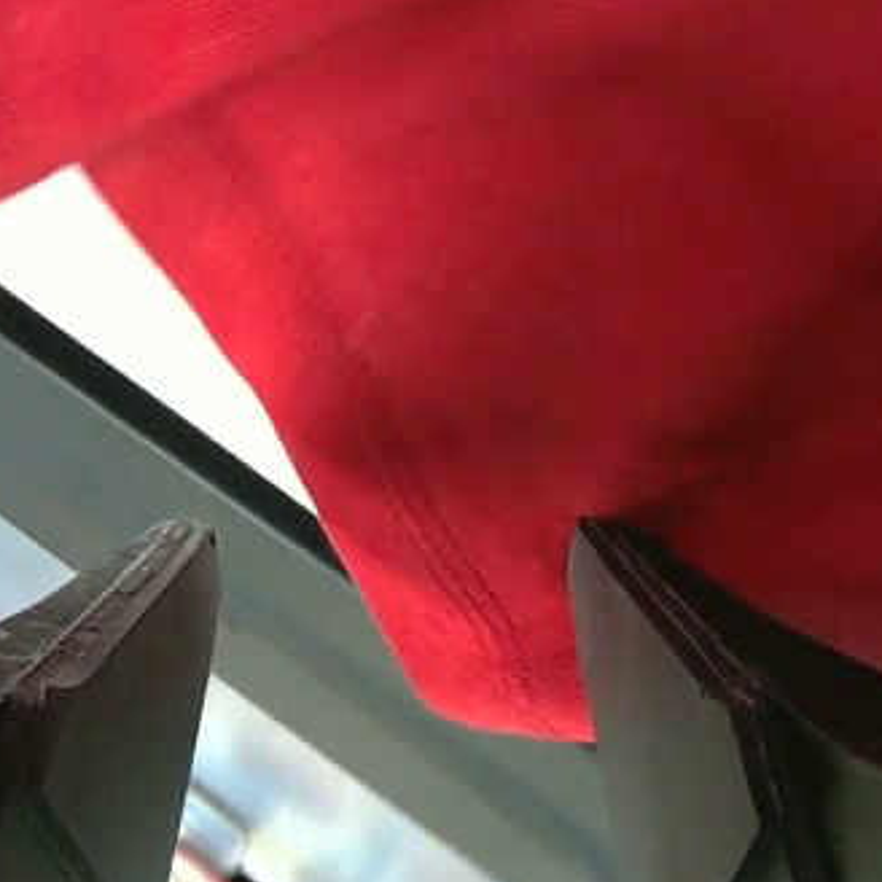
How far does the camera sit from the dark red t-shirt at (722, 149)? Reply in plain English.
Estimated at 9.9 centimeters.
how far is the dark red t-shirt off the gripper centerline, left or right? Reply in plain English.
Roughly 3.3 centimeters right.
